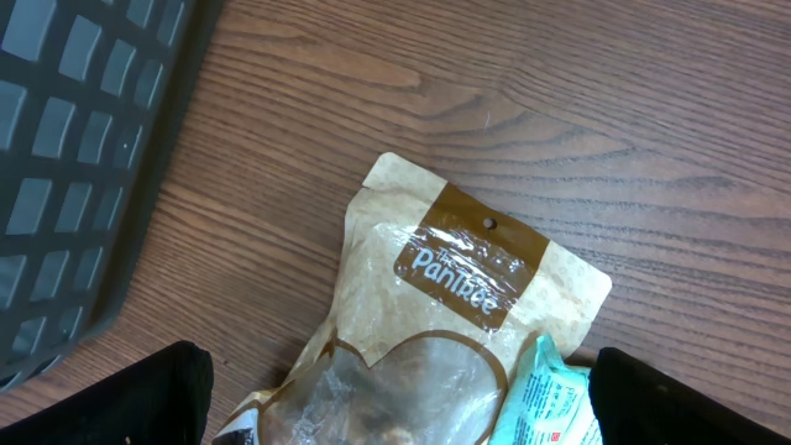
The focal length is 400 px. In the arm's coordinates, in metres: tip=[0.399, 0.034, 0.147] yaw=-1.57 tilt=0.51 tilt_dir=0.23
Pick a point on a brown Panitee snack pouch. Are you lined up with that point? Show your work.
Brown Panitee snack pouch: at (460, 284)
Spot straight below the gripper: (424, 294)
Error right in the image ~ 0.019 m
Error up in the image ~ 0.005 m
Image right, in the arm's axes = (cos(yaw), sin(yaw)) = (cos(-1.57), sin(-1.57)) = (0.001, -1.000)
Image up, in the arm's axes = (-sin(yaw), cos(yaw)) = (1.000, 0.001)
Move = error right * image right + error up * image up = 0.019 * (0.001, -1.000) + 0.005 * (1.000, 0.001) = (0.005, -0.019) m
Goal = tip + move = (0.399, 0.034) + (0.005, -0.019) = (0.404, 0.015) m
Distance to move = sqrt(0.005**2 + (-0.019)**2) = 0.01965 m
Lined up (within 0.02 m)? 0.01965 < 0.02, so yes
